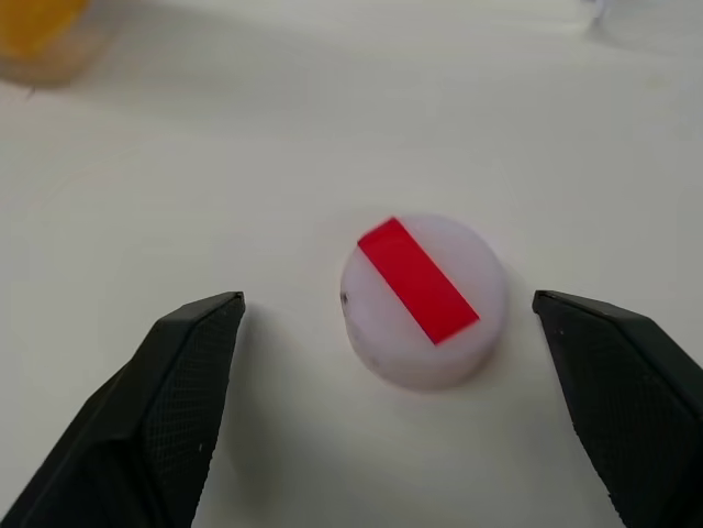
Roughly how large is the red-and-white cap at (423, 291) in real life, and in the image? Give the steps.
Real size ≈ 4.0 cm
Endpoints: (423, 215), (423, 388)
Size in pixels = 388 - 215 = 173 px
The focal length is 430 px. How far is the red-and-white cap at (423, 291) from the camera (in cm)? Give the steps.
Distance = focal length · real size / size in pixels = 430 · 4.0 / 173 = 9.9 cm
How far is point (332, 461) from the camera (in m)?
0.09
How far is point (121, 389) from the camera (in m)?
0.06
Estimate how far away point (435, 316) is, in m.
0.09
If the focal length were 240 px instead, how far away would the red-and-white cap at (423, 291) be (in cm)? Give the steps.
Distance = focal length · real size / size in pixels = 240 · 4.0 / 173 = 5.5 cm
